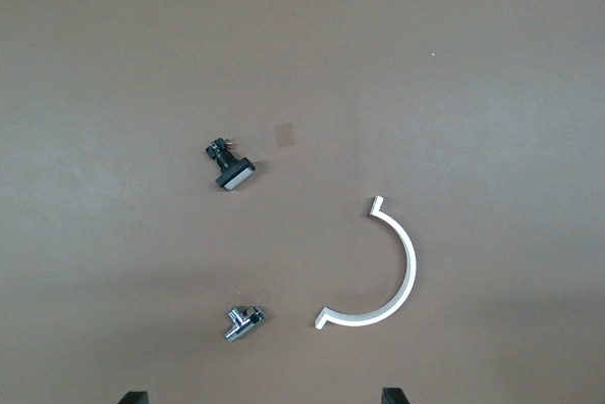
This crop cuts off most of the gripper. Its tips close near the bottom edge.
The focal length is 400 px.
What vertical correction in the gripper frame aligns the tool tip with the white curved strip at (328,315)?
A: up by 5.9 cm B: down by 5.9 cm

B

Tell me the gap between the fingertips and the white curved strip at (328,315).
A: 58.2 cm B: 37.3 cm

B

